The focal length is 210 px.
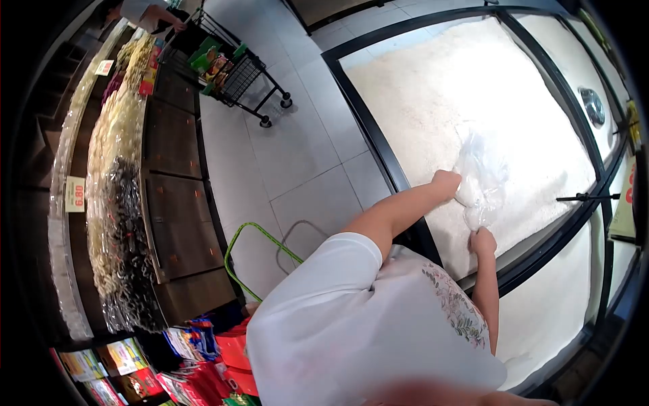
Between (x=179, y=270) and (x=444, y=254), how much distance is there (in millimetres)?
1430

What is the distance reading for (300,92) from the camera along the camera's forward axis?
1.462 meters

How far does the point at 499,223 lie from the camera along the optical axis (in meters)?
0.469

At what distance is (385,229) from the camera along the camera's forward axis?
0.304 meters

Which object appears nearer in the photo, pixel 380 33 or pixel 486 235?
pixel 486 235

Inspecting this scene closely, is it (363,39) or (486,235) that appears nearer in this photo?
(486,235)

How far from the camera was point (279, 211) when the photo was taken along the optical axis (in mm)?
1443

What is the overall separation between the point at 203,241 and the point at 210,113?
4.084 feet

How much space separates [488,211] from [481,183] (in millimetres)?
79

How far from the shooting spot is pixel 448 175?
45.6cm

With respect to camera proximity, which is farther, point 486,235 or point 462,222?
point 462,222

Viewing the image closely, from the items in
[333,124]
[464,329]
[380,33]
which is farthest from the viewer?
[333,124]

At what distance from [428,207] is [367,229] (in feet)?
0.550

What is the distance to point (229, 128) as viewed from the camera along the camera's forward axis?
163.2cm

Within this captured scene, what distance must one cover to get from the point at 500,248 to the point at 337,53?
2.502 feet

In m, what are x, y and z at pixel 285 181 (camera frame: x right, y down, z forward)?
(-0.317, -0.115, 1.424)

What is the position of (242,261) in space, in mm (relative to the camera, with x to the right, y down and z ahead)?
(-738, 529, 1566)

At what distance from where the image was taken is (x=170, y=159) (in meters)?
1.249

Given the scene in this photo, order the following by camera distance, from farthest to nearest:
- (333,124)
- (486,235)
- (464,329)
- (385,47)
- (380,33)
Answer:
(333,124), (385,47), (380,33), (486,235), (464,329)

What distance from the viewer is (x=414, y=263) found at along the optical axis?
24.3 cm

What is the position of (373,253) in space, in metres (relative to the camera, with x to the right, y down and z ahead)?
(0.052, 0.068, 0.248)

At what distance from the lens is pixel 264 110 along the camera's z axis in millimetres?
1513

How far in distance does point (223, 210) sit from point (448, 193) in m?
1.700
